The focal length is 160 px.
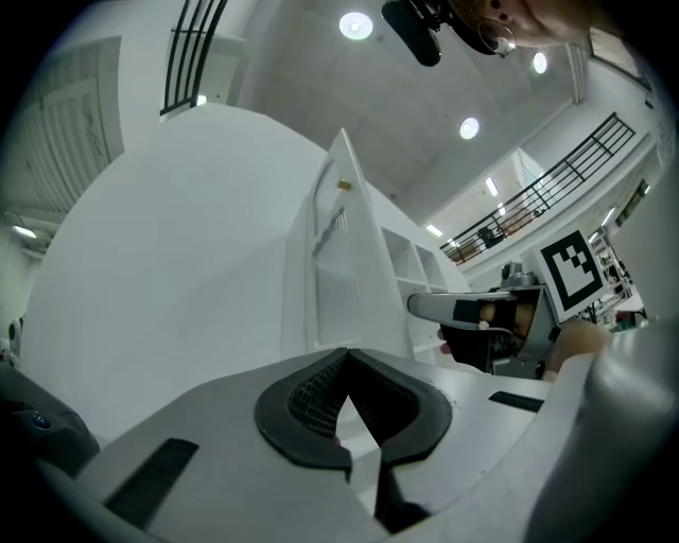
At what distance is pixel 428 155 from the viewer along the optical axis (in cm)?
403.9

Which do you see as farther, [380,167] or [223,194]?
[380,167]

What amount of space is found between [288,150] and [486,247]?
16.643 ft

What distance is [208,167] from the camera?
69.2 centimetres

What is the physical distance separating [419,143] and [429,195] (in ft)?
5.51

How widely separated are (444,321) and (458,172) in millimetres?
6075

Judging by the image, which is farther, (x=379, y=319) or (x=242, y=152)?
(x=242, y=152)

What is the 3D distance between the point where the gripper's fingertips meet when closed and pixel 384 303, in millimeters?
73

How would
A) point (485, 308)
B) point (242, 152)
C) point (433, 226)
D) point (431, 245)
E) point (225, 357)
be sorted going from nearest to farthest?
point (485, 308) → point (225, 357) → point (242, 152) → point (431, 245) → point (433, 226)

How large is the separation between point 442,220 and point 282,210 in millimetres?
5797

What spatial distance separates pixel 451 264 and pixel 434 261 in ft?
4.40

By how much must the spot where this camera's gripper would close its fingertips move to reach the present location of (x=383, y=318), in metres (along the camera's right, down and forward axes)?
(0.037, -0.001, 0.057)

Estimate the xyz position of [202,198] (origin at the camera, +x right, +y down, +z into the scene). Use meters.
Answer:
(-0.696, -0.355, 0.607)

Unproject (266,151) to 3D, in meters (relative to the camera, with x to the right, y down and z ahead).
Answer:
(-0.602, -0.953, 1.038)

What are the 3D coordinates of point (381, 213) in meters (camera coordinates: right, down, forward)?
(0.387, -0.558, 1.508)

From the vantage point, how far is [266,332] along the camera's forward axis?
1.813ft

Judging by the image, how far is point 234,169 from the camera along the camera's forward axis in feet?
2.60

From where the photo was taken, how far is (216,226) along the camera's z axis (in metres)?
0.60

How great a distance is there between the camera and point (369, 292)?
7.48 inches

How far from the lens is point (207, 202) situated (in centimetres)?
61.8

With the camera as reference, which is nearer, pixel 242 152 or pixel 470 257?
pixel 242 152

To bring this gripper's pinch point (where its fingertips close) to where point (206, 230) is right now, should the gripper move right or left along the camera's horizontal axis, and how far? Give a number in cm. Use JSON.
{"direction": "left", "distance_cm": 60.4}

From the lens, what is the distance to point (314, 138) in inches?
136.75

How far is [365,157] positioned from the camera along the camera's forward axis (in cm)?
408.2

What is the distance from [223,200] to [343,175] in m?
0.73

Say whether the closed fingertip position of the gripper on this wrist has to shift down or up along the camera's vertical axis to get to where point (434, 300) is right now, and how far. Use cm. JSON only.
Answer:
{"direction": "up", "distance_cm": 2.4}

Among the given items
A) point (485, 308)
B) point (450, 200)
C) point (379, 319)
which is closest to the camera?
point (485, 308)
